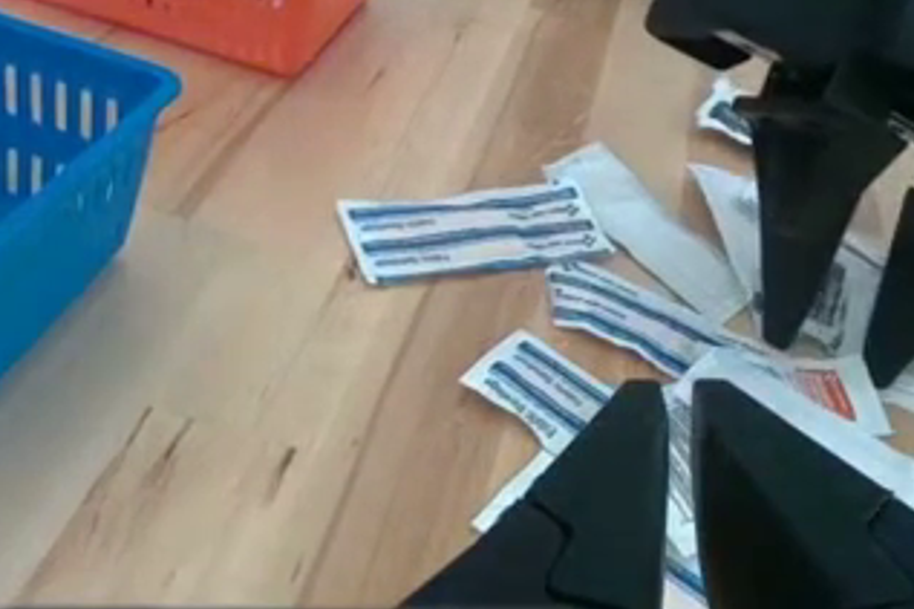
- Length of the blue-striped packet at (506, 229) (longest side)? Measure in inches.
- about 4 inches
